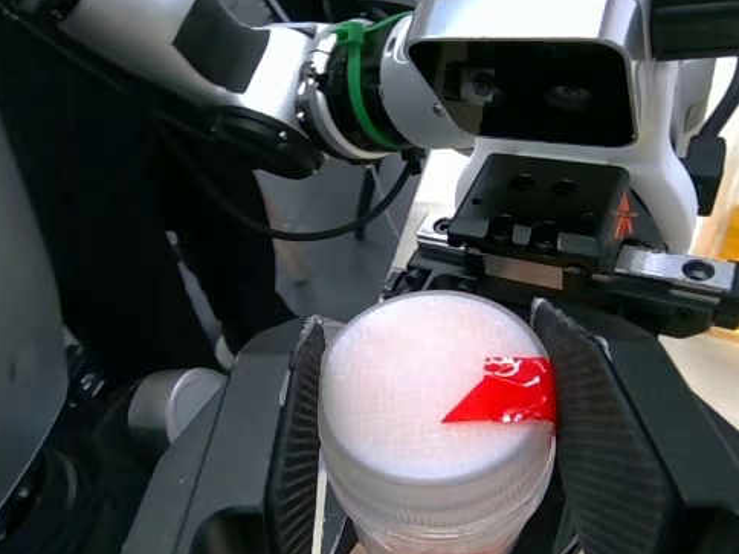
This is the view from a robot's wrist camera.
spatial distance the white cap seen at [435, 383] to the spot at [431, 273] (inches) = 2.1
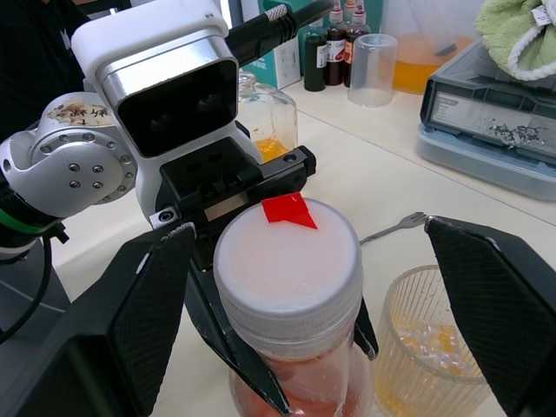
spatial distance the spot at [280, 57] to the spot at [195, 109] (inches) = 19.8
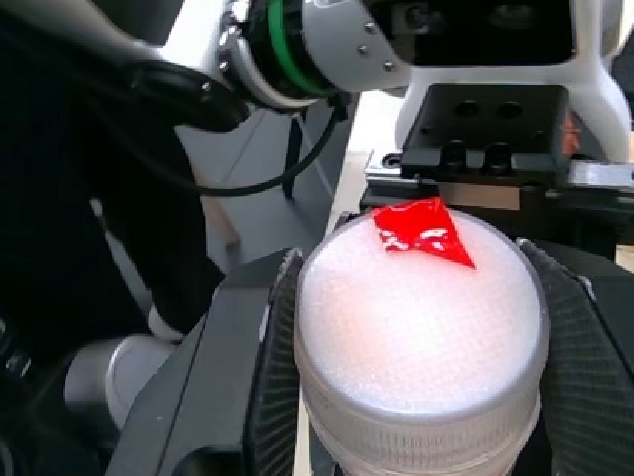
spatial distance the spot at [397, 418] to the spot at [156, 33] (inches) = 10.1
